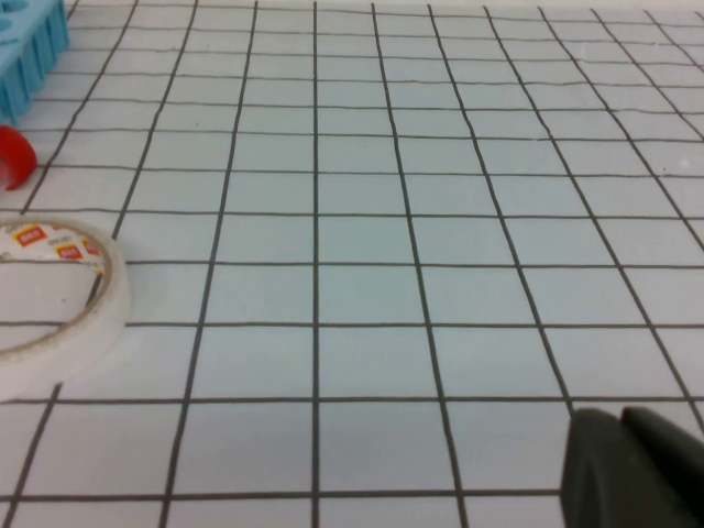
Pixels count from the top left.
lens-to-surface at column 640, row 485 distance ... 86mm
estimated depth of the surface at column 514, row 102 ... 471mm
depth excess of the surface at column 430, row 30 over the surface at column 129, row 433 ... 318mm
